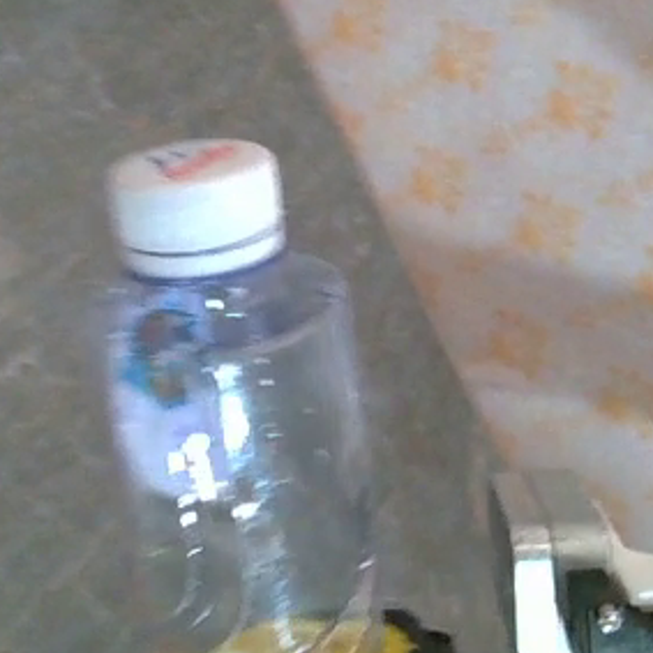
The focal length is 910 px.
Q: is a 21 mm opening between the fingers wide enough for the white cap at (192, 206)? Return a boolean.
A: false
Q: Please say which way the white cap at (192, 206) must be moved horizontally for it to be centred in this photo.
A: right
